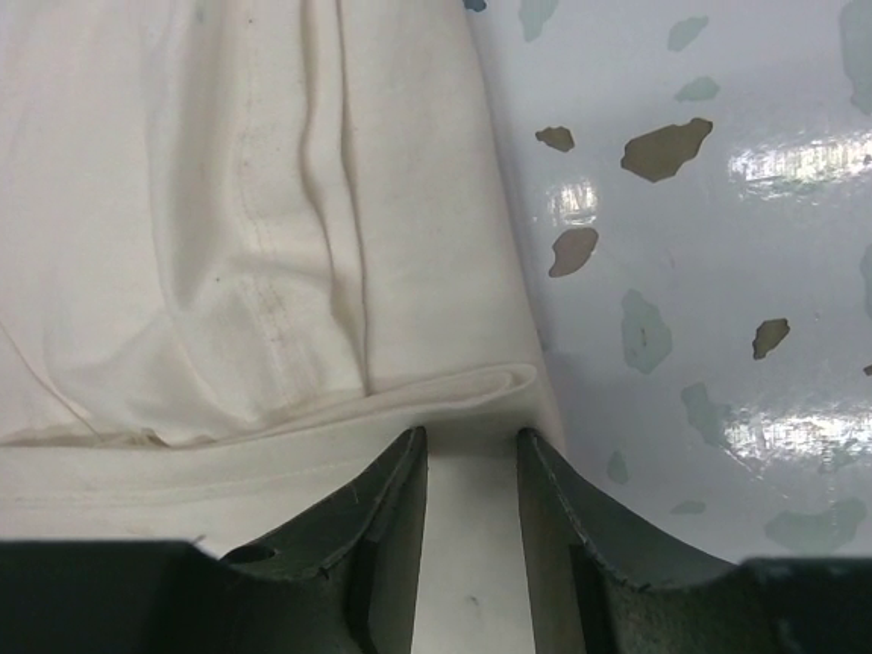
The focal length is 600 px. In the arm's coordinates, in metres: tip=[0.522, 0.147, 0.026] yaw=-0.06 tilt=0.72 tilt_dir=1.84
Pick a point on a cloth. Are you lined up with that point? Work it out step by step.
Cloth: at (249, 273)
Where the gripper would land, going straight down: (474, 441)
Offset right in the image ≈ -0.057 m
Offset up in the image ≈ 0.042 m
Image right, in the arm's axes = (cos(yaw), sin(yaw)) = (cos(-0.06), sin(-0.06)) = (0.998, -0.060)
Image up, in the arm's axes = (-sin(yaw), cos(yaw)) = (0.060, 0.998)
Move = offset right · image right + offset up · image up = -0.057 · (0.998, -0.060) + 0.042 · (0.060, 0.998) = (-0.054, 0.045) m
New position = tip + move = (0.522, 0.147) + (-0.054, 0.045) = (0.468, 0.192) m
Length of the move = √((-0.054)² + 0.045²) = 0.070 m
Lined up (within 0.02 m)? 0.070 ≥ 0.02, so no
